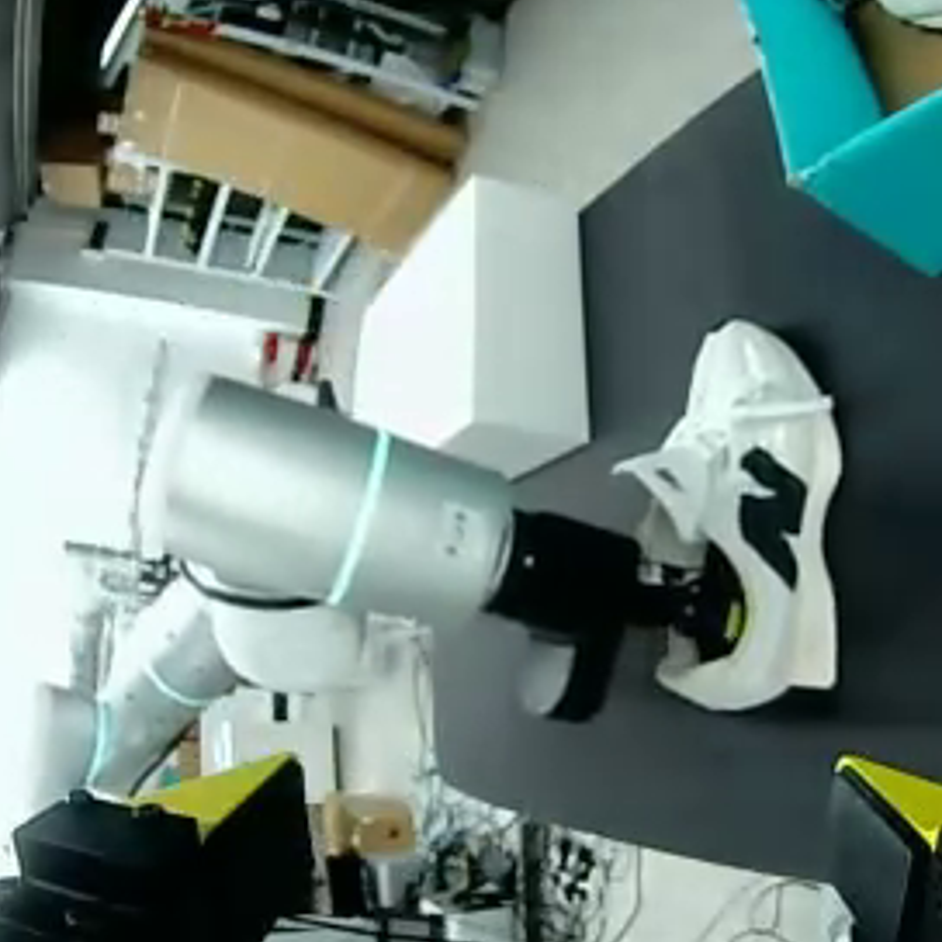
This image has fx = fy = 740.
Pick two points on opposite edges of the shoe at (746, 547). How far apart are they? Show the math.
Physical span ≈ 26.3 cm
Opposite edges: (705, 342), (777, 695)
Apparent span = √((777 − 705)² + (695 − 342)²) = 360 px
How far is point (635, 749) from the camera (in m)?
0.653
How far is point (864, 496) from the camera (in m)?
0.485
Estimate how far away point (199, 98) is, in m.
2.717
